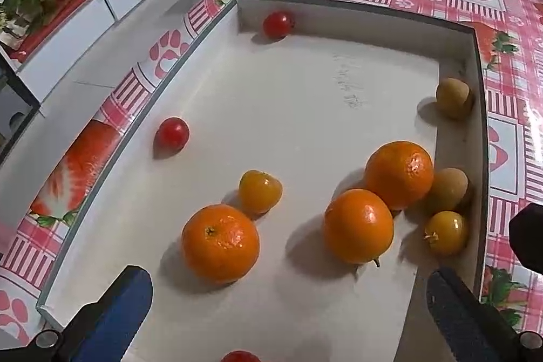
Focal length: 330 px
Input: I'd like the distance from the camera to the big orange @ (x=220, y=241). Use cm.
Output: 15.0
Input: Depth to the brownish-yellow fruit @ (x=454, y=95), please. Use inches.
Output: 7.8
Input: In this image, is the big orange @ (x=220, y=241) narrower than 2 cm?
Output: no
